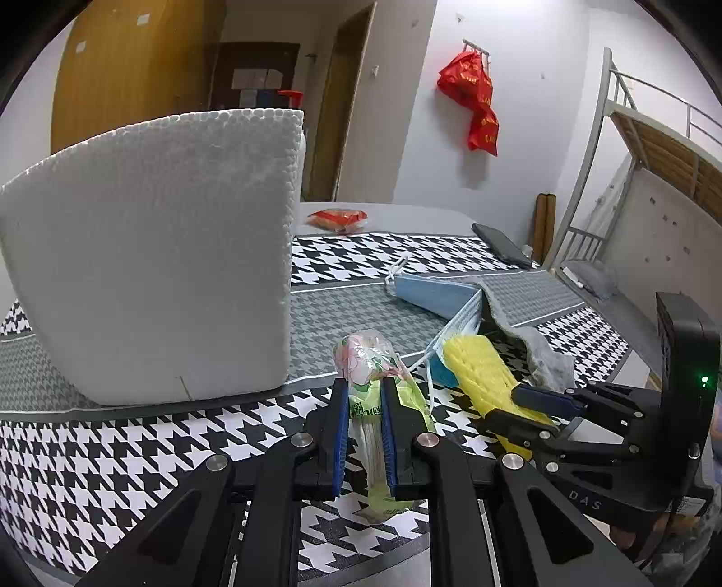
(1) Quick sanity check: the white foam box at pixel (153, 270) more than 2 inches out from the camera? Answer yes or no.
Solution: Yes.
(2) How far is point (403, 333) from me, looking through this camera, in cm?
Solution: 24.8 centimeters.
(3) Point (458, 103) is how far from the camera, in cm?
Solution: 110.7 centimeters.
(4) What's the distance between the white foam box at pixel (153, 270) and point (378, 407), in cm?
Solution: 11.5 centimeters.
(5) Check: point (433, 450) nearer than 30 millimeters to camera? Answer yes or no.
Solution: No.
